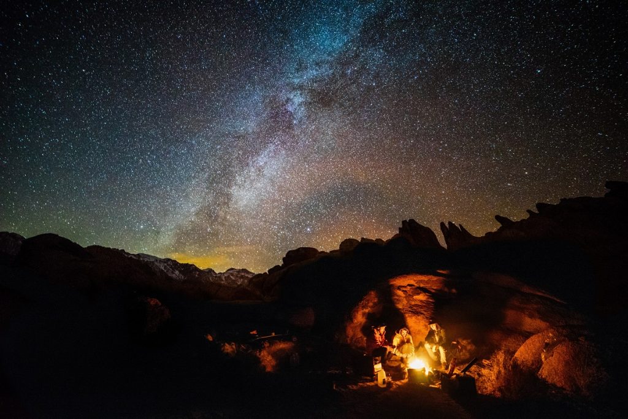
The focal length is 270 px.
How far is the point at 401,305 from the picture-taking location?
15836 millimetres

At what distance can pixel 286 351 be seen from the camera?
11914 mm

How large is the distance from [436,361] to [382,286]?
4113mm

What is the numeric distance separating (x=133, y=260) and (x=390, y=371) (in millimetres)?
14459

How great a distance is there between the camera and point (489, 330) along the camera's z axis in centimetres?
1380

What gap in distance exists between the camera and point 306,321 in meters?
13.7

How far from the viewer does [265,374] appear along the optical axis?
428 inches

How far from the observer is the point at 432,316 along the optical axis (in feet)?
51.3

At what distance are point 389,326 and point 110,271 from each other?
1505cm

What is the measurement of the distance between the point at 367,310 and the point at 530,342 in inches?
284

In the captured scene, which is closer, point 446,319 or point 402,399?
point 402,399

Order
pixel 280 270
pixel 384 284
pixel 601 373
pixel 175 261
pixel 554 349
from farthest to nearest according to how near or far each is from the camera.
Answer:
1. pixel 175 261
2. pixel 280 270
3. pixel 384 284
4. pixel 554 349
5. pixel 601 373

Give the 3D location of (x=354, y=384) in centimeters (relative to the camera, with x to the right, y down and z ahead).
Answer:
(167, 719, 1105)

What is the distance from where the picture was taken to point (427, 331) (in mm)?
15992

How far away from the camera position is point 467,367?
10906 millimetres

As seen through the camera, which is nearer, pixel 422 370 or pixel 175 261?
pixel 422 370

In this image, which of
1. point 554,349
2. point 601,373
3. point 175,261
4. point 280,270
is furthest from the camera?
point 175,261

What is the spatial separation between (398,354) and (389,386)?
247cm

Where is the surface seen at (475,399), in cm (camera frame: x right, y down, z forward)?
(605, 711, 1009)

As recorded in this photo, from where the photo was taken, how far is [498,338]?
13.4 meters

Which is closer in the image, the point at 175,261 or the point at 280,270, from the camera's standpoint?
the point at 280,270

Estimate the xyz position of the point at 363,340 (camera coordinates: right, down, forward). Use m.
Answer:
(2.81, 7.33, 15.13)

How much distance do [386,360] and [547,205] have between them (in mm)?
10332
